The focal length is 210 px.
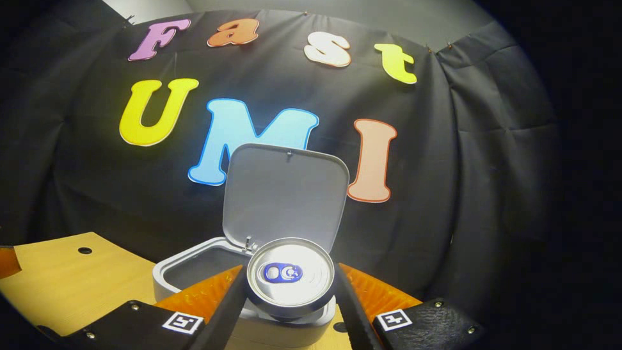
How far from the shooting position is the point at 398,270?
1.949ft

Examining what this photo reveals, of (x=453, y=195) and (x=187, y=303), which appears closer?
(x=187, y=303)

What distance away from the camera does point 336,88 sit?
0.644 meters

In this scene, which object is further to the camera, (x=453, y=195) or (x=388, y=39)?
(x=388, y=39)

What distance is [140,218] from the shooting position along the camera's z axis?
48.0 centimetres

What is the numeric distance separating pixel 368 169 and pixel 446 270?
0.524m

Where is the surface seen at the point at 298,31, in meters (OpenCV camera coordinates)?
(-0.033, -0.707, 0.671)

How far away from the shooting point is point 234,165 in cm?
31.2

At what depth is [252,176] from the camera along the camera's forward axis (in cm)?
31.2

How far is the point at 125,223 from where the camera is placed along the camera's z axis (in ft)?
1.511

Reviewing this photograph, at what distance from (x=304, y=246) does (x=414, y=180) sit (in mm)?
617

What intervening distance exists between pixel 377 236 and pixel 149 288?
2.335 ft

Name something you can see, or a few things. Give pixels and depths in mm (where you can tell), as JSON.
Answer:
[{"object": "wooden counter", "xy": [65, 278]}, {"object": "pop can", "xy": [290, 276], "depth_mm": 118}, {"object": "grey garbage bin", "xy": [270, 329], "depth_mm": 140}]

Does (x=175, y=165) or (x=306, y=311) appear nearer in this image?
(x=306, y=311)

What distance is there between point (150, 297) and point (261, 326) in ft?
1.400

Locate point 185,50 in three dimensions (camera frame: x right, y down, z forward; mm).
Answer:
(-496, -593, 561)

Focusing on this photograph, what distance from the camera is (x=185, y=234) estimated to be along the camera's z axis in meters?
0.511

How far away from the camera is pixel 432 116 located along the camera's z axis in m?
0.668
